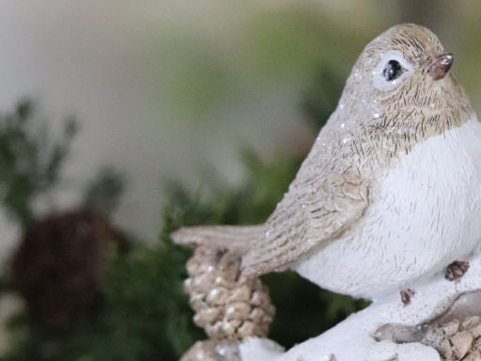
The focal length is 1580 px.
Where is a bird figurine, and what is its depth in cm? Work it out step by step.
Location: (381, 181)
Edge pixels: (260, 274), (463, 91)
Span in pixels = √((463 − 260)² + (274 − 91)²) = 273 px
Actual span ≈ 6.0 cm
Depth = focal length × actual span ÷ span in pixels = 1580 × 6.0 ÷ 273 = 34.7 cm
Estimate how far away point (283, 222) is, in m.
0.35
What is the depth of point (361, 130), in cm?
34.7
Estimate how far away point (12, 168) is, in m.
0.47
